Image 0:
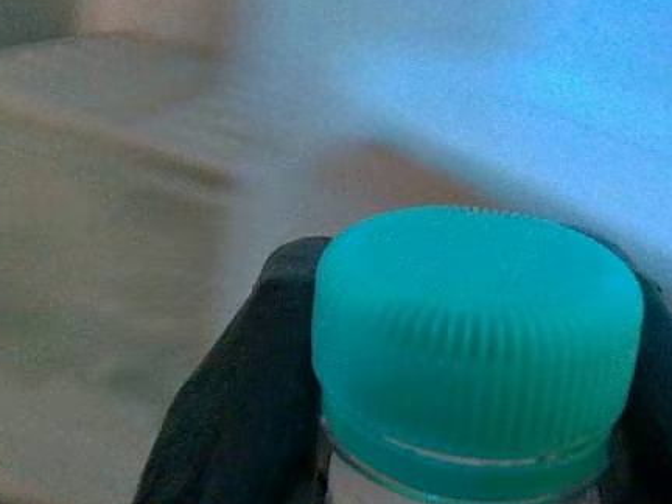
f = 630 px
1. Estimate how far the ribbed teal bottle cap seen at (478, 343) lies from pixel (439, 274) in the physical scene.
0.9 centimeters or so.
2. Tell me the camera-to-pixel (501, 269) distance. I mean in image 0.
About 6.4 centimeters.
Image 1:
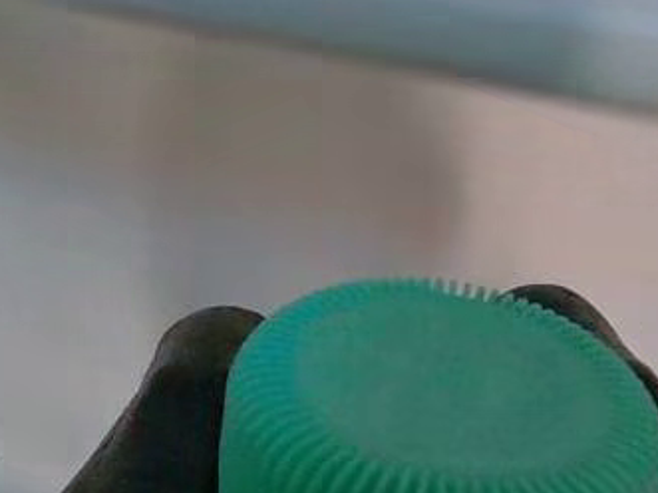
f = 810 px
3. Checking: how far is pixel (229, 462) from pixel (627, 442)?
The distance is about 3.1 centimeters.
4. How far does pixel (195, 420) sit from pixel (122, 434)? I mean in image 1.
The distance is about 0.6 centimeters.
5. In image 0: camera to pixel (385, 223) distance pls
Its depth is about 7.2 centimeters.
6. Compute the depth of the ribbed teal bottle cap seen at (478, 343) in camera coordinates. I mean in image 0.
About 5.6 centimeters from the camera.
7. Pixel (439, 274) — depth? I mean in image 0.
Looks like 6.3 centimeters.
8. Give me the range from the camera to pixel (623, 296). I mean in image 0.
Roughly 6.2 centimeters from the viewpoint.
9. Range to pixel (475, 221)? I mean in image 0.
It's about 7.2 centimeters away.
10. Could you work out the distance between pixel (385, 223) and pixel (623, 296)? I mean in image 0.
roughly 2.7 centimeters
